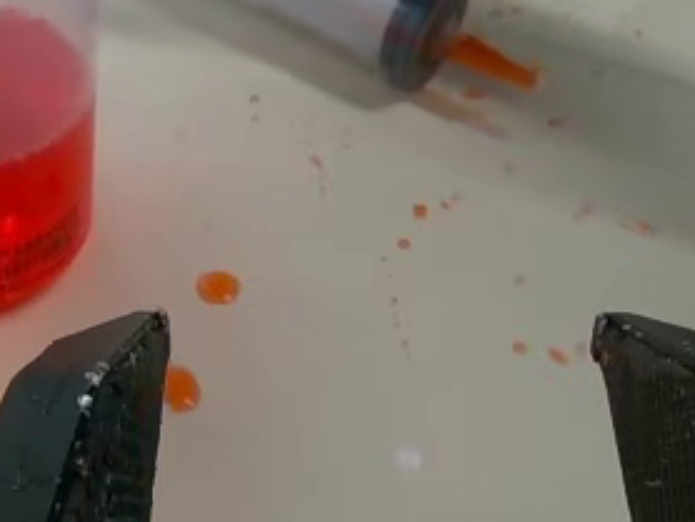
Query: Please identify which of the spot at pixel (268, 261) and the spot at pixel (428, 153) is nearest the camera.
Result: The spot at pixel (268, 261).
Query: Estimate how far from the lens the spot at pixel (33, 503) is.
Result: 2.5 in.
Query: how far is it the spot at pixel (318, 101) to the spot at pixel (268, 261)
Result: 2.8 in.
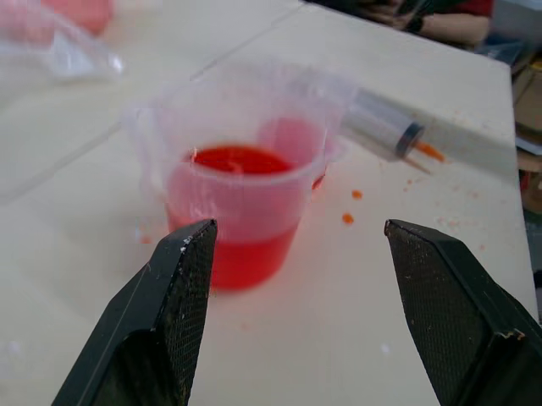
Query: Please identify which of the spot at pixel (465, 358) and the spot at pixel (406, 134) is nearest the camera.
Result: The spot at pixel (465, 358).
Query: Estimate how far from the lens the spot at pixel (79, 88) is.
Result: 13.6 in.
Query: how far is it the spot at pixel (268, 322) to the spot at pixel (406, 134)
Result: 9.2 in.
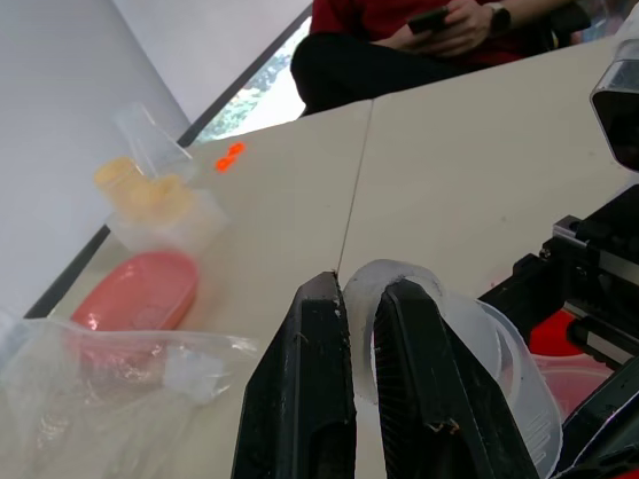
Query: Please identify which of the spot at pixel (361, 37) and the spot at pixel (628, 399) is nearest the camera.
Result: The spot at pixel (628, 399).
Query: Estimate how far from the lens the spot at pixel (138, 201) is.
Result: 19.9 in.
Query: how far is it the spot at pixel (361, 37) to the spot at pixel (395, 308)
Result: 45.2 in.
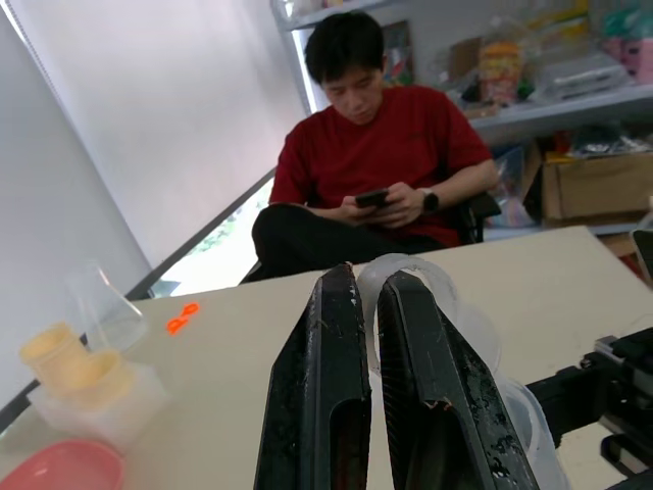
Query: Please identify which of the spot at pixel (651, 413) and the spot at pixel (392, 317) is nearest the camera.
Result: The spot at pixel (392, 317).
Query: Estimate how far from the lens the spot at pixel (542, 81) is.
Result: 53.8 in.
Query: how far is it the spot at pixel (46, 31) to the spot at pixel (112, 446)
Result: 32.7 in.
